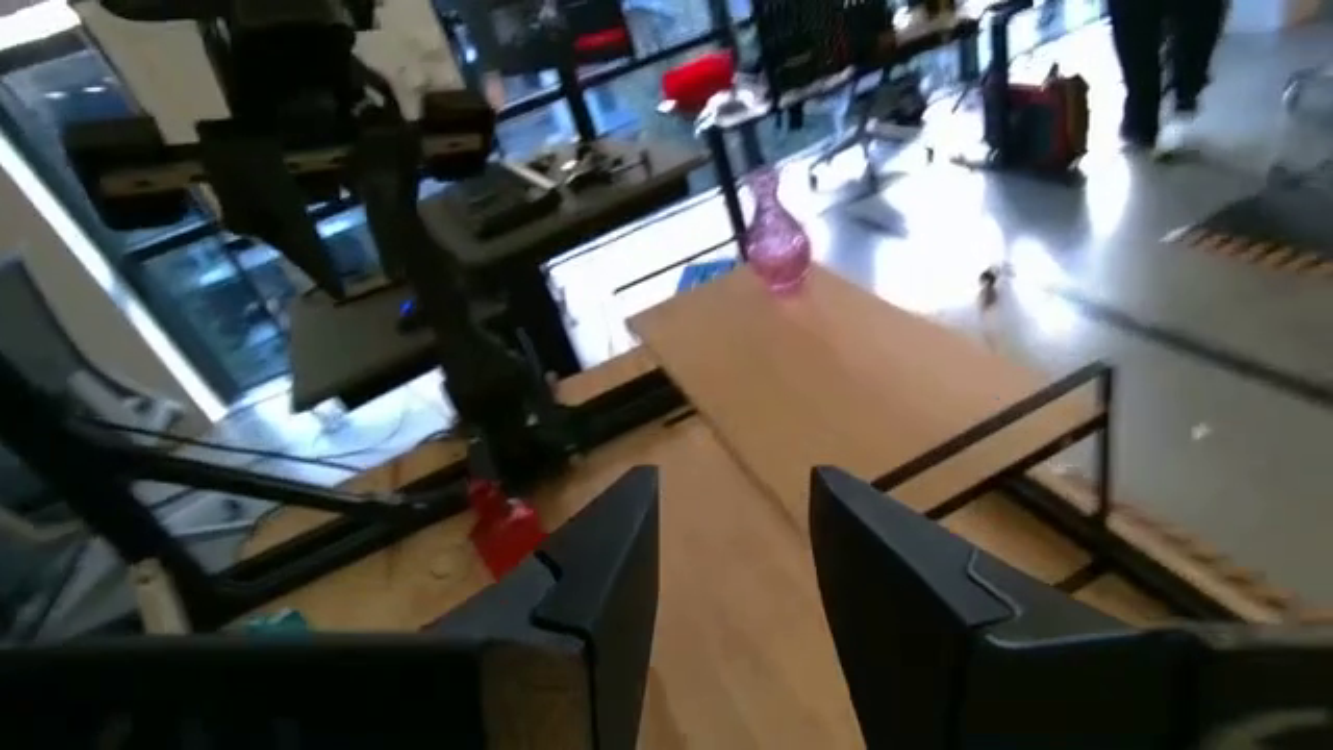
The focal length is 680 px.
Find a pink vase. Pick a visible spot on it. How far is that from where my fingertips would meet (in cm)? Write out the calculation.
Where the fingertips would meet: at (744, 492), depth ≈ 10.9 cm
Pink vase: at (775, 232), depth ≈ 63.5 cm
Forward = object depth − fingertip depth = 63.5 − 10.9 = 52.6 cm
Right of the fingertips ≈ 8.0 cm
Down from the fingertips ≈ -15.4 cm
Total distance = √(forward² + right² + down²) = √(52.6² + 8.0² + (-15.4)²) = 55.4 cm
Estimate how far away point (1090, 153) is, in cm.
304.3
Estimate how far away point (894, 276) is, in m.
2.66
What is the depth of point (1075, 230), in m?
2.54
